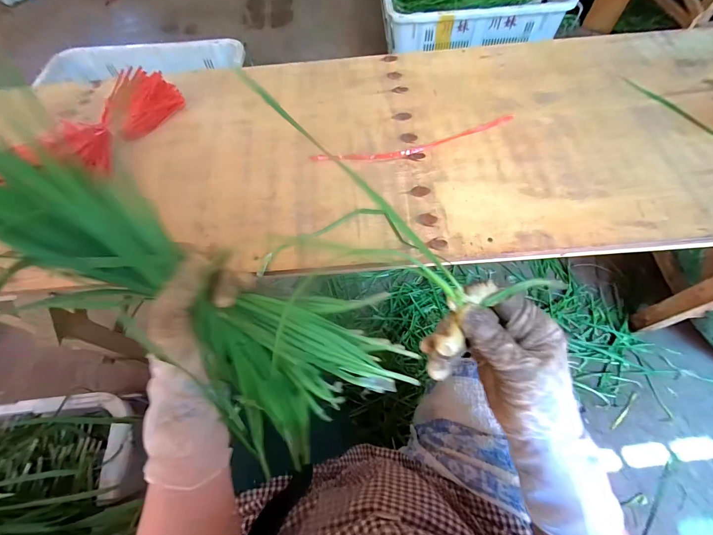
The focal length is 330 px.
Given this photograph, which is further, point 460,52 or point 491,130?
point 460,52

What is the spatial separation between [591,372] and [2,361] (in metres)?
1.754

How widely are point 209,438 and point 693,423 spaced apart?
1.217 metres

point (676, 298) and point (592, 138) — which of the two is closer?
point (592, 138)

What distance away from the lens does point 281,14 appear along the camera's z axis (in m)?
2.000

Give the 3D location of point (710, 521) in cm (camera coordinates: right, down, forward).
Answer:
(81.0, 58.3, 76.4)

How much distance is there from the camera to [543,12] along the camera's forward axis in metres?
1.237

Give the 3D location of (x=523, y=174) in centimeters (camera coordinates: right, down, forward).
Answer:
(23.9, -13.3, 48.4)

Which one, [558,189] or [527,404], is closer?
[527,404]

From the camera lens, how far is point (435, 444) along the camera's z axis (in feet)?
1.626

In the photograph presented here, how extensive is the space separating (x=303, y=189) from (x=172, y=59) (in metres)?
1.131

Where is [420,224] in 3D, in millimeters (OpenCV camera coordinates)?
(85, -57, 450)

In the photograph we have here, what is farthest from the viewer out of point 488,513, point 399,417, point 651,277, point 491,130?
point 651,277

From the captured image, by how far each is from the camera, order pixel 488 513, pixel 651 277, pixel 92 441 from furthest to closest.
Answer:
pixel 651 277, pixel 92 441, pixel 488 513

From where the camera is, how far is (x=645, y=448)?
2.734 ft

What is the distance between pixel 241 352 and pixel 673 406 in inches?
45.79

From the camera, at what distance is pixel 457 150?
511 millimetres

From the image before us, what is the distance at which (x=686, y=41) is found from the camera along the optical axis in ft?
2.050

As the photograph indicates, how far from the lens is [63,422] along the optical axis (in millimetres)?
575

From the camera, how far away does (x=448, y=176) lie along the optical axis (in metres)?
0.486

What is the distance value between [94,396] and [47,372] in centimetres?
60.1

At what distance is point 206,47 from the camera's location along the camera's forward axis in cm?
119.9

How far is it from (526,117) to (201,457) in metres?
0.622
